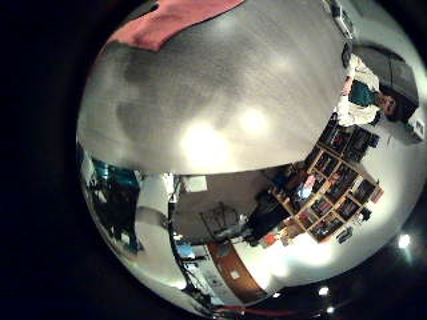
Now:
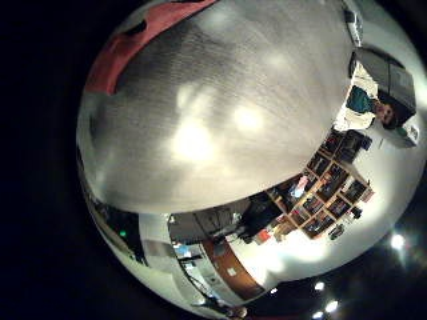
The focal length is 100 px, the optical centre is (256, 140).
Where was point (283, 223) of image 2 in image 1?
[290, 226]
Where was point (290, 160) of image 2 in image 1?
[288, 138]
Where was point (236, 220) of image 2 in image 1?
[243, 223]
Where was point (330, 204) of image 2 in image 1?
[338, 206]
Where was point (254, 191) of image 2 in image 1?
[254, 165]
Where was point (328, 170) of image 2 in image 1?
[337, 169]
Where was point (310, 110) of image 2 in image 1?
[301, 89]
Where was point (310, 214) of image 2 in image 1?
[318, 216]
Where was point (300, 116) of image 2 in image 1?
[292, 93]
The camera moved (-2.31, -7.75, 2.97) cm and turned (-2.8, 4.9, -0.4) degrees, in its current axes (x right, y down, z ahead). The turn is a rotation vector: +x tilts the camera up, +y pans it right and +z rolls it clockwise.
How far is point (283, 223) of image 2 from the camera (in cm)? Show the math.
In image 1: (290, 226)
Lens distortion: too large to triangulate
Depth by eye ≈ 173.7 cm
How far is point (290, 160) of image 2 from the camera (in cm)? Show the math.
In image 1: (288, 138)
Lens distortion: small
Corrected for the turn = (288, 138) rotated by (2.8, -4.9, 0.4) degrees = (279, 133)
Parallax in y = 133 − 160 = -27 px
Pixels from centre = 133 − 140 = -7 px
Depth = (focal length × move down − pixels from centre × move ahead) / parallax = (100 × (-7.75) − (-7) × 2.97) / (-27) = (-775 − (-20.79)) / (-27) = -754.21 / (-27) = 27.9 cm
